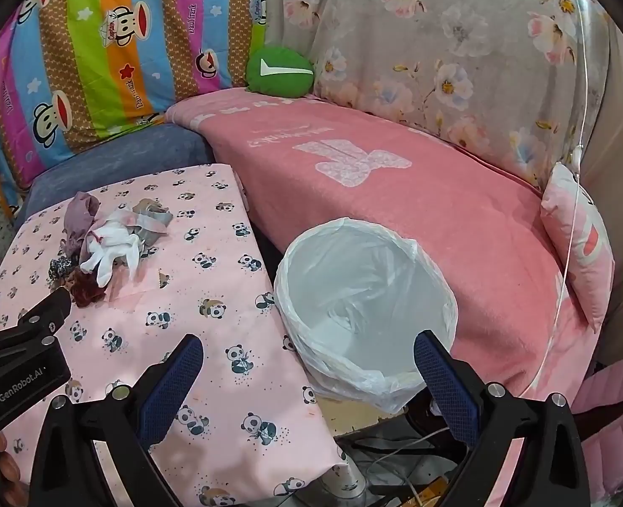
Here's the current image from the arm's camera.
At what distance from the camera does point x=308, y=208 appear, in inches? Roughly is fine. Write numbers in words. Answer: Twenty-one inches
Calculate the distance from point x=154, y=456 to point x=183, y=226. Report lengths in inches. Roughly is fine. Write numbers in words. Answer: Fourteen inches
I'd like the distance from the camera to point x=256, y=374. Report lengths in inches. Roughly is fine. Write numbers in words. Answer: Ten inches
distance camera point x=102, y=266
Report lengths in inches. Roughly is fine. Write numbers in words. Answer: Eleven inches
